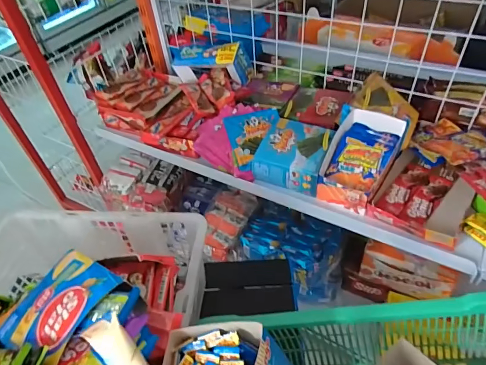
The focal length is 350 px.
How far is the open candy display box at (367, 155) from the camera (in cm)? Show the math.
Endpoints: (379, 112), (340, 207)
Physical span ≈ 18.4 cm
Span in the image = sqrt((379 - 340)^2 + (207 - 112)^2) = 103 px
Depth = focal length * physical span / span in the image = 350 * 18.4 / 103 = 62.5 cm
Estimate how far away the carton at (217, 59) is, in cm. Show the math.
Endpoints: (172, 62), (252, 66)
Physical span ≈ 19.2 cm
Span in the image = sqrt((252 - 172)^2 + (66 - 62)^2) = 80 px
Depth = focal length * physical span / span in the image = 350 * 19.2 / 80 = 84.0 cm
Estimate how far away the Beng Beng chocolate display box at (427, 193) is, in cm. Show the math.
Endpoints: (383, 181), (465, 216)
Physical span ≈ 15.7 cm
Span in the image = sqrt((465 - 383)^2 + (216 - 181)^2) = 89 px
Depth = focal length * physical span / span in the image = 350 * 15.7 / 89 = 61.7 cm
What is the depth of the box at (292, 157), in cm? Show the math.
Endpoints: (259, 144), (321, 163)
Physical span ≈ 12.8 cm
Span in the image = sqrt((321 - 259)^2 + (163 - 144)^2) = 65 px
Depth = focal length * physical span / span in the image = 350 * 12.8 / 65 = 68.9 cm
